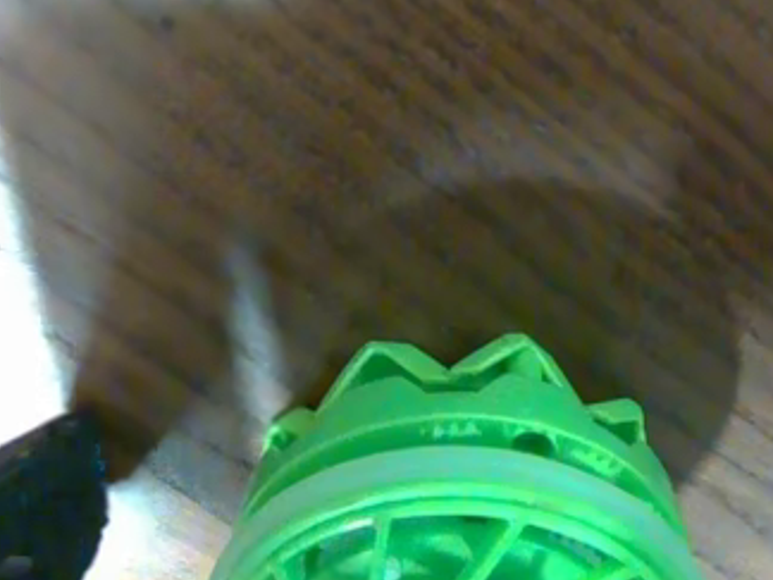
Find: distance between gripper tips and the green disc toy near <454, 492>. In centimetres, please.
Roughly 2.9 cm
